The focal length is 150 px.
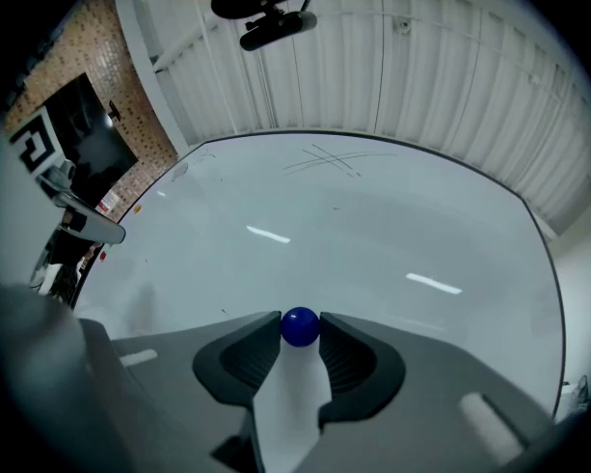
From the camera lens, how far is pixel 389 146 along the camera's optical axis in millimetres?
274

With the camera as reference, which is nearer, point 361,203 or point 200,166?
point 361,203

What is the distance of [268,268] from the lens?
0.483 feet

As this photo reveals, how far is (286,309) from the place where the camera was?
0.395 ft

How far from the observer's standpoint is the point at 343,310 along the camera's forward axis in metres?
0.112

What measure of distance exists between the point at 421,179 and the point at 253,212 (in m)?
0.288

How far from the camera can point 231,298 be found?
5.25 inches

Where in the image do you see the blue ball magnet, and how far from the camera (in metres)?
(301, 326), 0.095 metres

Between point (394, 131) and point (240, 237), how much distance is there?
5.700 ft

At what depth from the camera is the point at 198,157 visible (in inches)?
16.47

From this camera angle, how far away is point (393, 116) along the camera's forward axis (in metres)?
0.979

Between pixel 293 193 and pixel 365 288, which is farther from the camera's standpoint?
pixel 293 193

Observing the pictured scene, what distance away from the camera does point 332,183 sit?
21.2cm

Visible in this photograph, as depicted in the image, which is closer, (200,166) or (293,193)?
(293,193)

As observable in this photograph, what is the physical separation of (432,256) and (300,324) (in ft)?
0.507

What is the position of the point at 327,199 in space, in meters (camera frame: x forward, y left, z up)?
(0.194, -0.043, 0.051)

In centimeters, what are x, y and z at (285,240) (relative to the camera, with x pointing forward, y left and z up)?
(16.4, 1.1, -0.5)

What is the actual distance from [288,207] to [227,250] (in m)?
0.097
